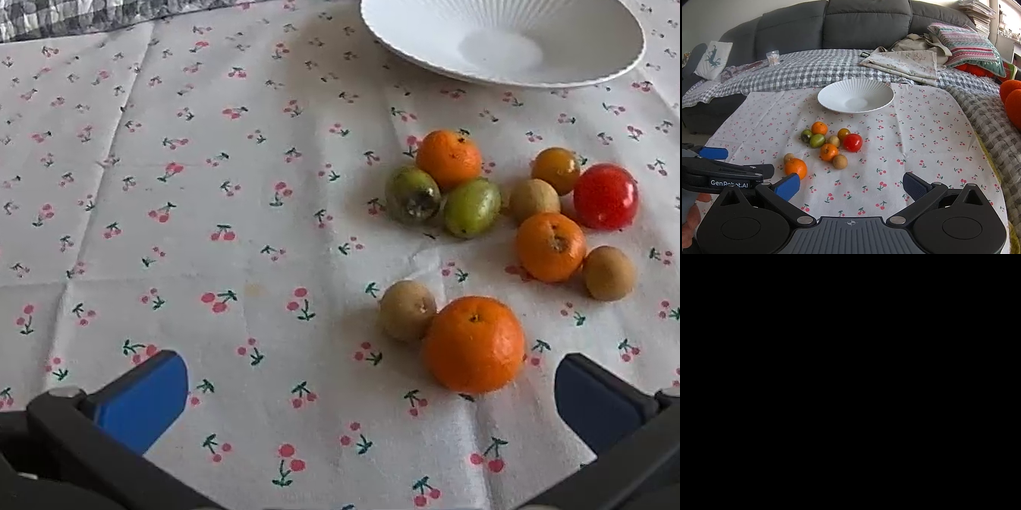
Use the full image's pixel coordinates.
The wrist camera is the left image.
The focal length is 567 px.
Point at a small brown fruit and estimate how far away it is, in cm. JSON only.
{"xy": [407, 310], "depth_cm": 24.4}
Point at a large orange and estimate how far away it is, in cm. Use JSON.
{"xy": [475, 345], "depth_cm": 21.7}
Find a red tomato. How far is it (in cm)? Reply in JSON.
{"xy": [605, 197], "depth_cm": 28.4}
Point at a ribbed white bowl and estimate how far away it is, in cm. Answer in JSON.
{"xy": [501, 26], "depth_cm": 44.3}
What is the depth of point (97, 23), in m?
0.467
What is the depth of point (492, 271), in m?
0.279
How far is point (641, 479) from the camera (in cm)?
6.6
